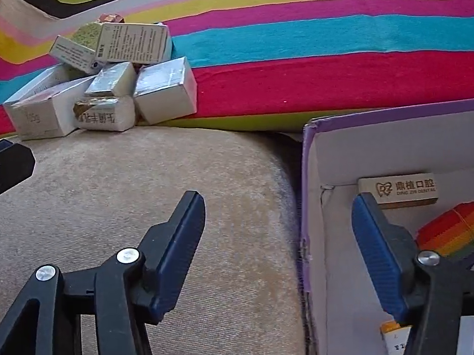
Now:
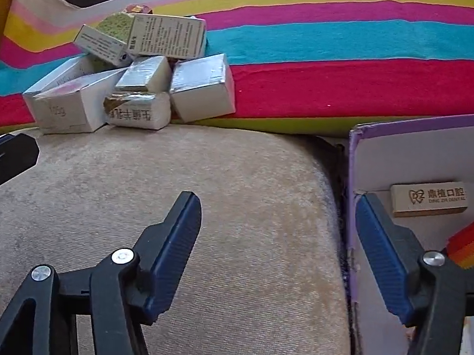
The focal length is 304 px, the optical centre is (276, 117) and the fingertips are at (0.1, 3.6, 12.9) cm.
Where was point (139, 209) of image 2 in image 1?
[99, 202]
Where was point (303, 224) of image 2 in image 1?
[252, 215]
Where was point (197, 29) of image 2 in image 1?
[160, 35]
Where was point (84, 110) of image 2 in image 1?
[56, 115]
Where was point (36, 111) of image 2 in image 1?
[15, 119]
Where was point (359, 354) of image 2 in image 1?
[313, 344]
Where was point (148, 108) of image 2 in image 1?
[112, 111]
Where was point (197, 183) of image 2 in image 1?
[152, 178]
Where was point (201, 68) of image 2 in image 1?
[163, 72]
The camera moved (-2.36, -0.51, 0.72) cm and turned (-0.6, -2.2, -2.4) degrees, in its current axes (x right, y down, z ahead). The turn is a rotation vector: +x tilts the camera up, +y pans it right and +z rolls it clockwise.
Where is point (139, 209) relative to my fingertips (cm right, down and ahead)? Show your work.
Same point in image 1: (99, 202)
Lens distortion: too large to triangulate
Depth ≈ 13.4 cm
Right of the camera ≈ -6.7 cm
Down from the camera ≈ 4.5 cm
Offset = (right, down, depth) − fingertips = (-6.7, 4.5, 13.4) − (0.1, 3.6, 12.9) = (-6.8, 0.9, 0.5) cm
Between the fingers? no
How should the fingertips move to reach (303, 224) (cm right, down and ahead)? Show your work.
Same point in image 1: (252, 215)
Lens distortion: too large to triangulate
Depth ≈ 15.5 cm
Right of the camera ≈ 1.4 cm
Down from the camera ≈ 5.7 cm
Offset = (right, down, depth) − fingertips = (1.4, 5.7, 15.5) − (0.1, 3.6, 12.9) = (1.3, 2.1, 2.6) cm
Between the fingers? no
